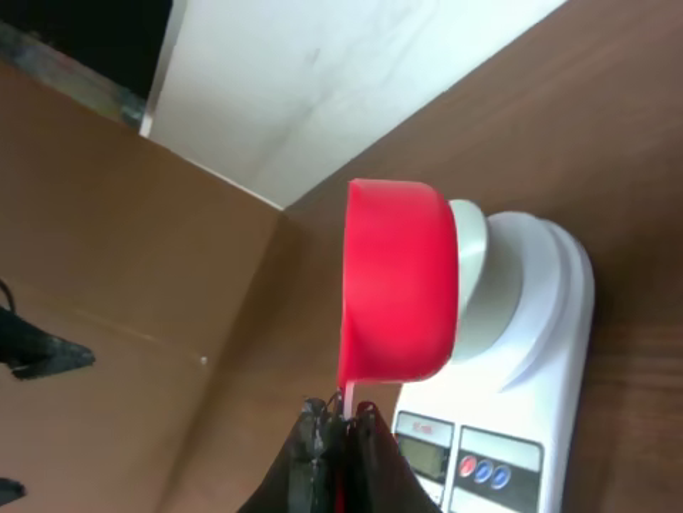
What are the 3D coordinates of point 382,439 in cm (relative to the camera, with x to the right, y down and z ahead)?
(0.6, 2.9, 7.4)

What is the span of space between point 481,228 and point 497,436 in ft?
0.422

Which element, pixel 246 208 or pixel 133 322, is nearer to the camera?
pixel 133 322

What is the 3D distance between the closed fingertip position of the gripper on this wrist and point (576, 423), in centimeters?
22.7

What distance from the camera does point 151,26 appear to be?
980 mm

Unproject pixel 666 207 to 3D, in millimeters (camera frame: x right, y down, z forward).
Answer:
(201, -30, 280)

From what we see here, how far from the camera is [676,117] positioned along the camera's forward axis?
30.4 cm

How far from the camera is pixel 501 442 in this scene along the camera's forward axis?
279 millimetres

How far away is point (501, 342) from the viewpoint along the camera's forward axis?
0.292 m

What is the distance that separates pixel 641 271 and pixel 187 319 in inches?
36.03

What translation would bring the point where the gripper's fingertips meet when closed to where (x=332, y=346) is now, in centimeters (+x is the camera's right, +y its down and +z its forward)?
(-1.3, 7.9, 48.9)

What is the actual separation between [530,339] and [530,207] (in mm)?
152

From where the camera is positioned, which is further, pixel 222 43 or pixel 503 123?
pixel 222 43

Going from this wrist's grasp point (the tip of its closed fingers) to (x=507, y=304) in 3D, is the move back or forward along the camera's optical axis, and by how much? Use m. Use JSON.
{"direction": "forward", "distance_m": 0.192}

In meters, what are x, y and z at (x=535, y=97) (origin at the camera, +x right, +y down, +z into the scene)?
(0.193, -0.158, 0.455)

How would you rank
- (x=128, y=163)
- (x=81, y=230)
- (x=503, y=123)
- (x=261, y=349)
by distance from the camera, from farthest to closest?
(x=128, y=163), (x=81, y=230), (x=261, y=349), (x=503, y=123)

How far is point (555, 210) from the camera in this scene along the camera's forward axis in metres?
0.360

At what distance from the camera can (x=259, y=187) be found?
1108 millimetres

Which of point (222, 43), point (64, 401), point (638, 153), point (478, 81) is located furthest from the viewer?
point (64, 401)

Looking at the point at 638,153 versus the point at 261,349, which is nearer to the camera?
the point at 638,153

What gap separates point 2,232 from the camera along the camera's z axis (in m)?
0.901

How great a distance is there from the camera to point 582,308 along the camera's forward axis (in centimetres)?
27.4

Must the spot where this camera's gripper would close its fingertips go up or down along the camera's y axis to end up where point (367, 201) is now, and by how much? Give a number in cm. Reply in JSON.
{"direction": "up", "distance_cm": 4.8}

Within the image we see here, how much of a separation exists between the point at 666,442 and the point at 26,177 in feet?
3.614

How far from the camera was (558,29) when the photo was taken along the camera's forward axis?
477 mm

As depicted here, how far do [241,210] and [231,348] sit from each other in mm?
339

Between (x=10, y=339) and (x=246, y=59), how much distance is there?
56.7cm
